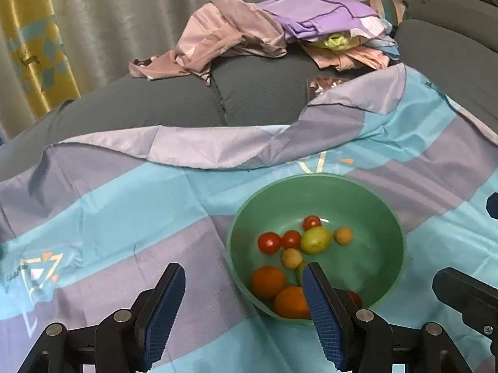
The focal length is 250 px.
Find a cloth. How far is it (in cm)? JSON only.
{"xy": [227, 23], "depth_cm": 44.9}
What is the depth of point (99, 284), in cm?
31.3
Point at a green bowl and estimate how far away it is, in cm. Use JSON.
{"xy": [367, 265], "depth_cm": 29.9}
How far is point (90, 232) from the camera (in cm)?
42.0
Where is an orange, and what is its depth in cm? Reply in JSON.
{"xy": [291, 304], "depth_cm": 24.9}
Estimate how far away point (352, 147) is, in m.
0.503
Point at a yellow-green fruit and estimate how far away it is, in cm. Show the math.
Location: (315, 240)
Opposite edges: (316, 226), (316, 253)
Span in pixels = 253 - 226 = 27 px
True span ≈ 3.6 cm
Distance = focal length × true span / span in pixels = 250 × 3.6 / 27 = 33.3 cm
